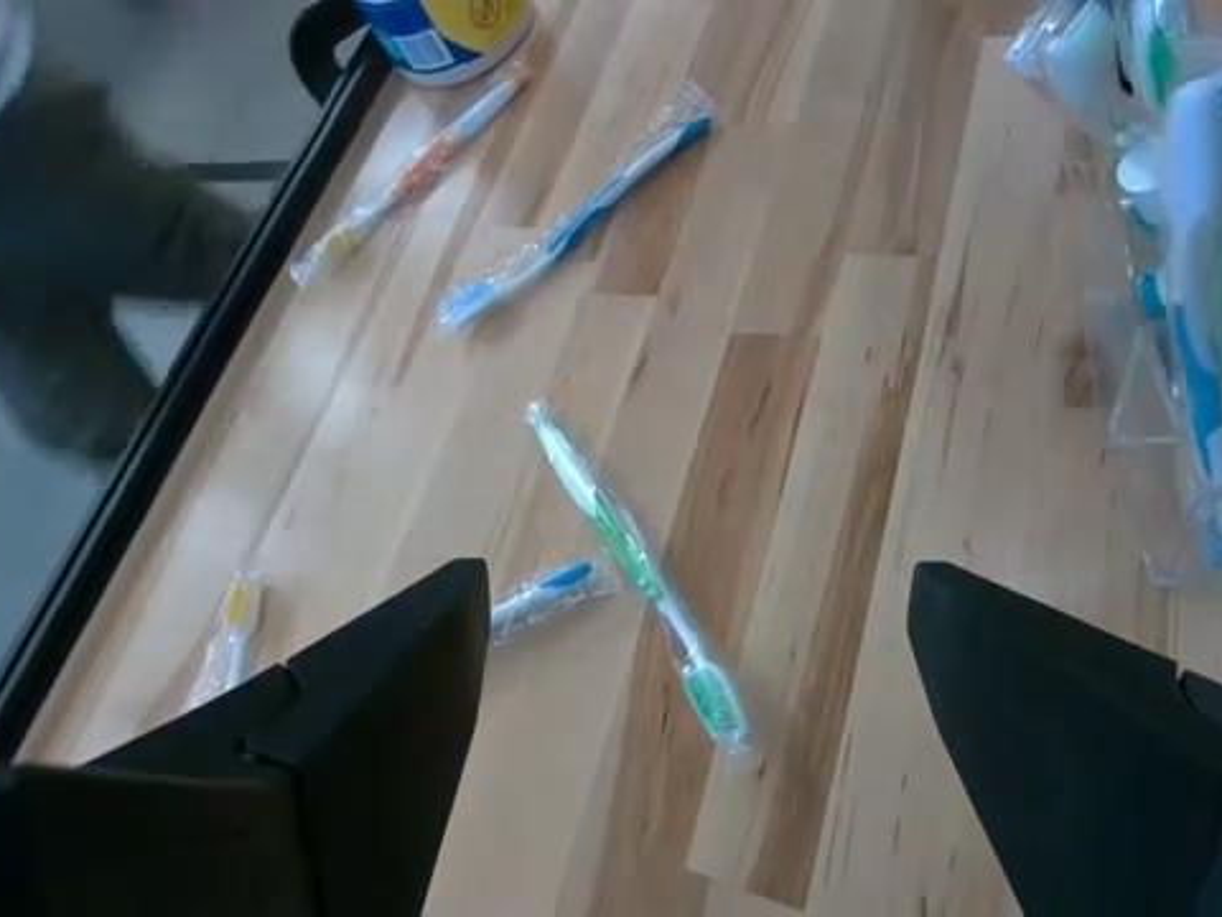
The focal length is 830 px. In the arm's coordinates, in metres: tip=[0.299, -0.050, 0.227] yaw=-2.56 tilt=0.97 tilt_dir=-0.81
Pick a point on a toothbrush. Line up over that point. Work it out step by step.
Toothbrush: pixel (709, 686)
Going straight down, the gripper lands at: (809, 868)
Error right in the image: about -0.027 m
Error up in the image: about 0.059 m
Image right, in the arm's axes = (cos(yaw), sin(yaw)) = (cos(-2.56), sin(-2.56)) = (-0.836, -0.549)
Image up, in the arm's axes = (-sin(yaw), cos(yaw)) = (0.549, -0.836)
Move = error right * image right + error up * image up = -0.027 * (-0.836, -0.549) + 0.059 * (0.549, -0.836) = (0.055, -0.035) m
Target = tip + move = (0.299, -0.050) + (0.055, -0.035) = (0.354, -0.085) m
Distance to move = sqrt(0.055^2 + (-0.035)^2) = 0.065 m
Already lined up (within 0.02 m)? 0.065 >= 0.02, so no
